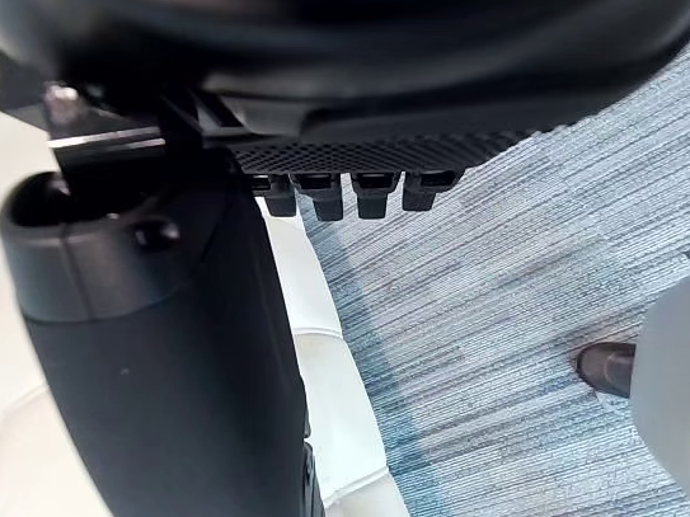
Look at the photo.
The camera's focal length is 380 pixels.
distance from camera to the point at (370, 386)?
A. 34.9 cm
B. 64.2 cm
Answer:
B. 64.2 cm
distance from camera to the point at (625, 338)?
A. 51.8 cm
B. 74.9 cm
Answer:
A. 51.8 cm
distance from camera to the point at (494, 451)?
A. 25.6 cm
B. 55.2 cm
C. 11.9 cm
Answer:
B. 55.2 cm
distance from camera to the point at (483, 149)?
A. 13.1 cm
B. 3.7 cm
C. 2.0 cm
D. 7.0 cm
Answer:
D. 7.0 cm
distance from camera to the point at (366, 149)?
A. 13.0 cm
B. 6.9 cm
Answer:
B. 6.9 cm
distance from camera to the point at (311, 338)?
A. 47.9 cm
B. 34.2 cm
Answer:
A. 47.9 cm
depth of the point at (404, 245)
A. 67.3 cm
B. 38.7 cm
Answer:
A. 67.3 cm
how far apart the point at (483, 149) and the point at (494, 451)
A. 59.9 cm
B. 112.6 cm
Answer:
A. 59.9 cm
